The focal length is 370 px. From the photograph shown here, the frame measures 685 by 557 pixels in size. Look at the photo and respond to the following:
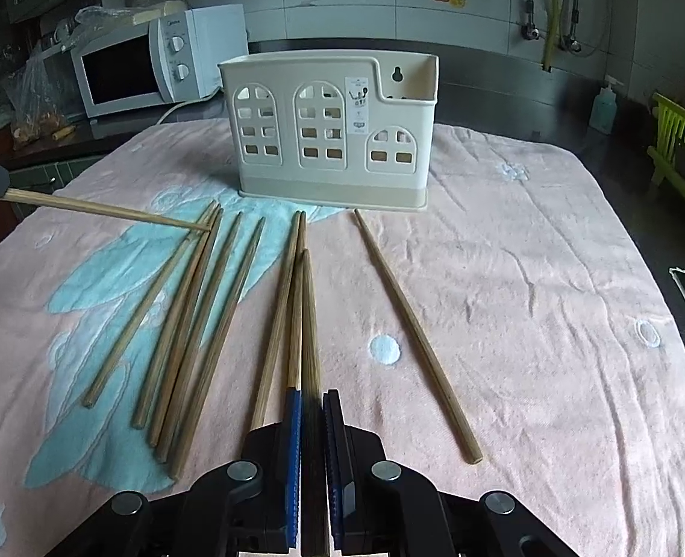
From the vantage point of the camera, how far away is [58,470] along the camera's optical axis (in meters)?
0.15

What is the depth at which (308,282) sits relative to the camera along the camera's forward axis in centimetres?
26.4

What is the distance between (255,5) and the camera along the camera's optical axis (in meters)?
0.89

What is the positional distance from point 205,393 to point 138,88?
924mm

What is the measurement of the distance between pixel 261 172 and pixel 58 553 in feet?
1.14

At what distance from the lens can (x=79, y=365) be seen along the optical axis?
210mm

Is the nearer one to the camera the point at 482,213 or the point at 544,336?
the point at 544,336

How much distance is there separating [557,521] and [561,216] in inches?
12.25

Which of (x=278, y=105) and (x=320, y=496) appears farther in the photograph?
(x=278, y=105)

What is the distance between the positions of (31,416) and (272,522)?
0.754 feet

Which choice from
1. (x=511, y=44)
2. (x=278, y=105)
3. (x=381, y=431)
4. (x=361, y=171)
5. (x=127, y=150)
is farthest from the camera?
(x=511, y=44)

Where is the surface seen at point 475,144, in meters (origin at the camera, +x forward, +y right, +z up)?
(0.492, 0.196, 0.195)

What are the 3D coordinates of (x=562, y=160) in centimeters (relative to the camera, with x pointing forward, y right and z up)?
(47.7, 33.9, 18.4)

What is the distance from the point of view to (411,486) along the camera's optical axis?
2.83 inches

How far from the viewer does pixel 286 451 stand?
0.08 m

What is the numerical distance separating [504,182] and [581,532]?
373mm

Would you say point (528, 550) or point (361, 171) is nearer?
point (528, 550)

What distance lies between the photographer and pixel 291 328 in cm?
23.3

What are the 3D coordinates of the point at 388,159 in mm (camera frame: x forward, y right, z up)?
(315, 42, 105)

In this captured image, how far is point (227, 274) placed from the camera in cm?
27.8

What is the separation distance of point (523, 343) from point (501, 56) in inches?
39.03

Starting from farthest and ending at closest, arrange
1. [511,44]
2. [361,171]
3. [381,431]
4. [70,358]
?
[511,44]
[361,171]
[70,358]
[381,431]

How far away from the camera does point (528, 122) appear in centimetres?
69.3
